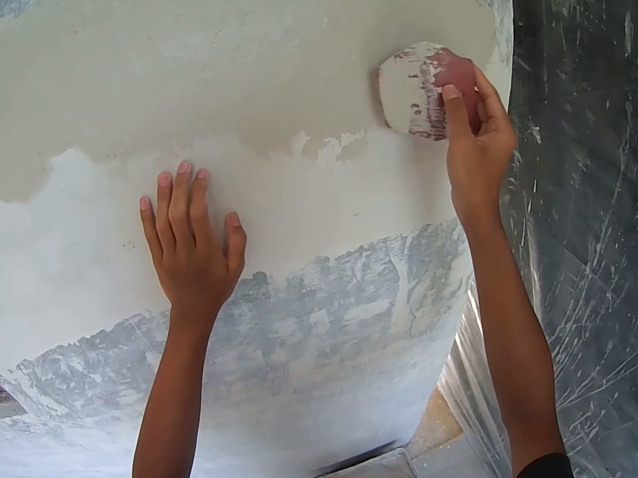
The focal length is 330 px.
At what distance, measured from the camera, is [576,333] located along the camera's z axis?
448 millimetres

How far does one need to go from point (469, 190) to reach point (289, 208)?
189 millimetres

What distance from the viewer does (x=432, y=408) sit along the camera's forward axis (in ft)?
4.991

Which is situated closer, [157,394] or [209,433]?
[157,394]

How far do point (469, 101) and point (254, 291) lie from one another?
329mm

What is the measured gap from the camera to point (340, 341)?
51.3cm

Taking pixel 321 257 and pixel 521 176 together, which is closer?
pixel 321 257

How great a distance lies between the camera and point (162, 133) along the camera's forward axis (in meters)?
0.272

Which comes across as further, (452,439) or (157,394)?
(452,439)

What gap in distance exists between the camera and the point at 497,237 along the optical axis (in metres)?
0.283

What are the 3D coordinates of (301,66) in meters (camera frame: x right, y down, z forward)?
(-0.017, -0.165, 0.284)

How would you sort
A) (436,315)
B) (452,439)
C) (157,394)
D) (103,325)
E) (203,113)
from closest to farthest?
(203,113) < (157,394) < (103,325) < (436,315) < (452,439)

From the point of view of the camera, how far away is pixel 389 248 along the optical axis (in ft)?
1.439

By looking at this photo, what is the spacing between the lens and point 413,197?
40.9 centimetres

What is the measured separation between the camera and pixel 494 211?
0.281m

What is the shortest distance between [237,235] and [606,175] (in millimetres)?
468

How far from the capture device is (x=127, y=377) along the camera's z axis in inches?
16.19

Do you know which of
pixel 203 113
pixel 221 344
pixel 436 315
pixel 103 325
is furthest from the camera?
pixel 436 315

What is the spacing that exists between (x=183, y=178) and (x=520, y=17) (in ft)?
1.555

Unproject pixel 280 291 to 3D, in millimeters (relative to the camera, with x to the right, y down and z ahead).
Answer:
(-49, 68, 419)

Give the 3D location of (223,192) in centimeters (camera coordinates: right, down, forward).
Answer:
(-9.7, -4.7, 32.6)

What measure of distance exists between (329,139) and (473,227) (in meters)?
0.170

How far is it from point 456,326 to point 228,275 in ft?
1.581
